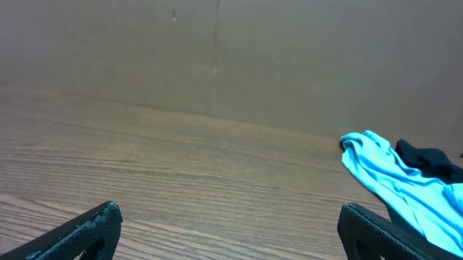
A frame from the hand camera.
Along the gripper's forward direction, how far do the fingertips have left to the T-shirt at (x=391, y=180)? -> 0.277 meters from the fingertips.
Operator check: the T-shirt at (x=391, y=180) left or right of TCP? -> The T-shirt at (x=391, y=180)? right.
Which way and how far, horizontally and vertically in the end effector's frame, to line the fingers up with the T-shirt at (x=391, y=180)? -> Move 0.293 meters to the right and 0.189 meters down.
